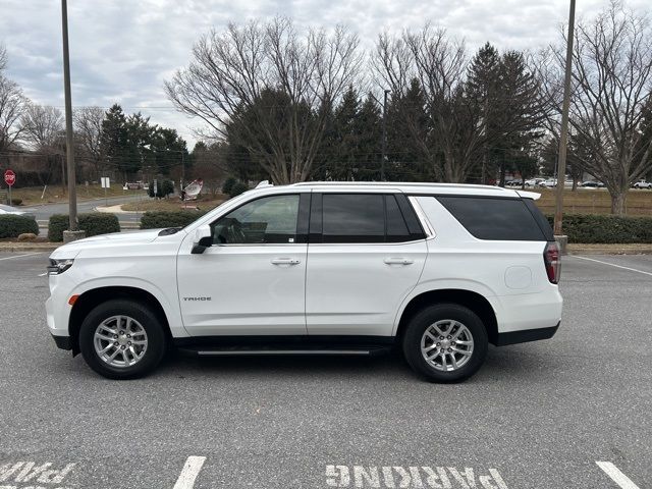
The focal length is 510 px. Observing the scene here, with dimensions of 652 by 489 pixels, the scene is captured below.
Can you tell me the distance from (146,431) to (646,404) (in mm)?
3891

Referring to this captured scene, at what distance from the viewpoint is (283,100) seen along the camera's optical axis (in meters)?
22.6

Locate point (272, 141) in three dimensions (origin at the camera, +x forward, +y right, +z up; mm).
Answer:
(23609, -2480, 4795)

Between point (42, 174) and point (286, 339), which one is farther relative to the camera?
point (42, 174)

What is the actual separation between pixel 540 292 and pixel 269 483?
2837 millimetres

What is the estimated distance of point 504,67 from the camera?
826 inches

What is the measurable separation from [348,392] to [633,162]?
23.5 metres

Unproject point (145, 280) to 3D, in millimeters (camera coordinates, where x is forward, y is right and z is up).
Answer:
(4324, -1536, -307)

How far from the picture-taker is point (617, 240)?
52.4ft

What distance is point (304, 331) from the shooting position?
4.43 metres

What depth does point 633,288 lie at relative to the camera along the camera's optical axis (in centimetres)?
918

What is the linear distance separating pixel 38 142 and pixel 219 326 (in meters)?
83.8

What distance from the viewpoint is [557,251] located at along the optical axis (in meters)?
4.54

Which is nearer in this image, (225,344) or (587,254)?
(225,344)

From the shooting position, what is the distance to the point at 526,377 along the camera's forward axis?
186 inches

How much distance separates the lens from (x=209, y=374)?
4676 millimetres

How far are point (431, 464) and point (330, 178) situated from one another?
3964cm

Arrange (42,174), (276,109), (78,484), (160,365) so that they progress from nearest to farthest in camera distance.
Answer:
(78,484)
(160,365)
(276,109)
(42,174)

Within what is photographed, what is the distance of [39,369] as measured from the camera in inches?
188

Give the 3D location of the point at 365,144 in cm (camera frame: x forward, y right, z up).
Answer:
(4084, 315, 805)

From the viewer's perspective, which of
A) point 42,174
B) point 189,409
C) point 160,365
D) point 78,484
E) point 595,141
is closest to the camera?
point 78,484

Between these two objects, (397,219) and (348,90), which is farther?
(348,90)

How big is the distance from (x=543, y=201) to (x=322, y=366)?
44956 mm
